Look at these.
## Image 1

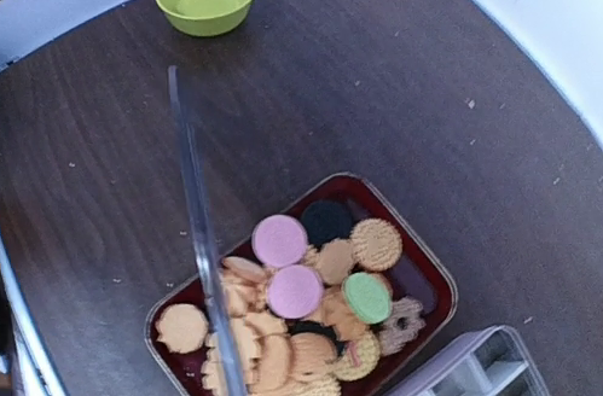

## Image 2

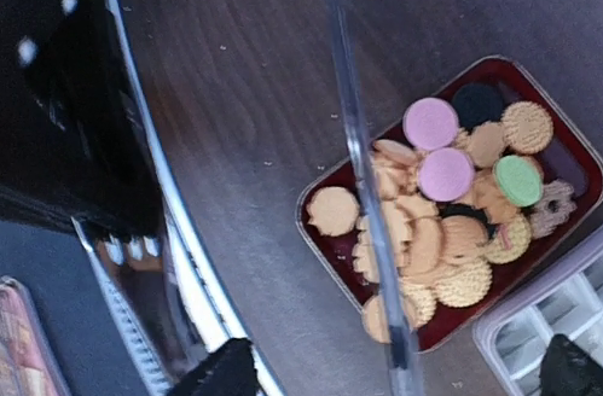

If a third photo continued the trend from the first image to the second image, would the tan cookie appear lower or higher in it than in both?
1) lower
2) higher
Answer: 2) higher
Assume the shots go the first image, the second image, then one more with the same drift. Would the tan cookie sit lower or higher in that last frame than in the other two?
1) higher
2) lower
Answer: 1) higher
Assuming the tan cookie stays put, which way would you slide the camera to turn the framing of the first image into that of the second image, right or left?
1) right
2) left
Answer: 2) left
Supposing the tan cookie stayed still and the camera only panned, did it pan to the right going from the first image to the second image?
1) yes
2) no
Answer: 2) no
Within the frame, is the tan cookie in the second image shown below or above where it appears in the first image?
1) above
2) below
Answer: 1) above
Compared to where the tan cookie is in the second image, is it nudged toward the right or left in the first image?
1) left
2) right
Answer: 1) left
